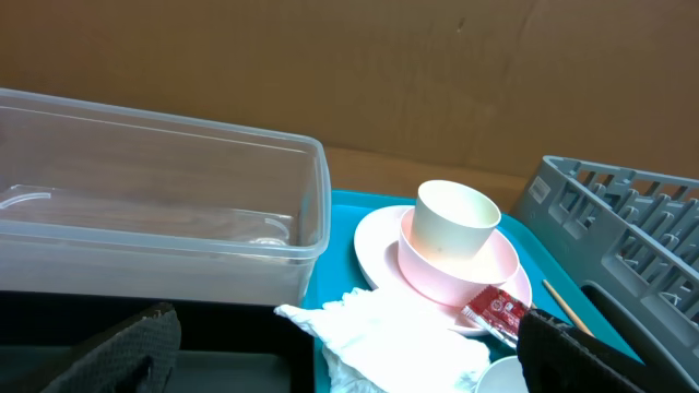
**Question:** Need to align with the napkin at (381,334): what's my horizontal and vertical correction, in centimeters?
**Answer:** right by 2.2; down by 11.9

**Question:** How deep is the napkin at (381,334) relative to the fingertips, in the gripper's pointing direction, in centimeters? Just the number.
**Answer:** 10.6

